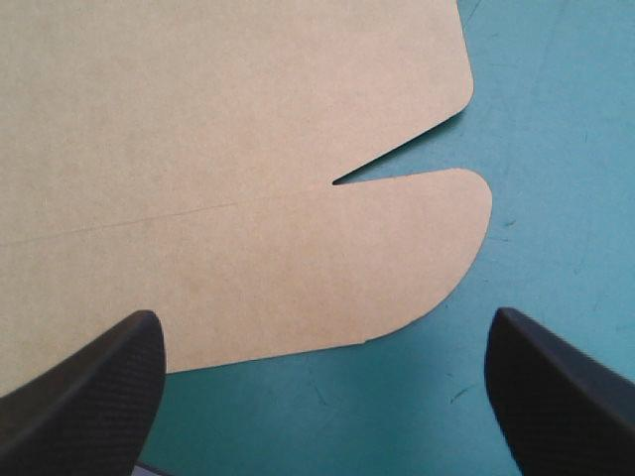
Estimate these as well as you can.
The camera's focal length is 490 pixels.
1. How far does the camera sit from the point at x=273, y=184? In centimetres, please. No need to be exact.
32
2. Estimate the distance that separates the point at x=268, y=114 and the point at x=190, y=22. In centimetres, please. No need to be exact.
9
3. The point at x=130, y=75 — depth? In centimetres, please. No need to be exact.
35
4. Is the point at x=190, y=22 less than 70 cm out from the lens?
Yes
